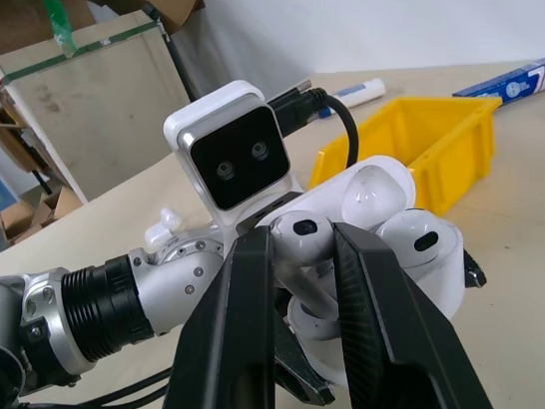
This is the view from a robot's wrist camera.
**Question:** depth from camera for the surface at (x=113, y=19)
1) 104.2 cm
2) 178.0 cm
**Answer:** 1)

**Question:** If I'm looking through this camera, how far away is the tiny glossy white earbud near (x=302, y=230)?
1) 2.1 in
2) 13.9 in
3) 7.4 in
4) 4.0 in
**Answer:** 4)

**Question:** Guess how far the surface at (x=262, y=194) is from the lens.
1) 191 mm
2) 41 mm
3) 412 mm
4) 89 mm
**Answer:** 1)

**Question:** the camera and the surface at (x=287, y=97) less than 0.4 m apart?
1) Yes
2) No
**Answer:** 1)

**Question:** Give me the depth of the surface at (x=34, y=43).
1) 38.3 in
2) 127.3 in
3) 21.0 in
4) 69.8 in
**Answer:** 1)

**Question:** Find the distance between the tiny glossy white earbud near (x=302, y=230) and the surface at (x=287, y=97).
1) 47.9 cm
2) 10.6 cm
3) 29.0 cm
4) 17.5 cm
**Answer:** 2)

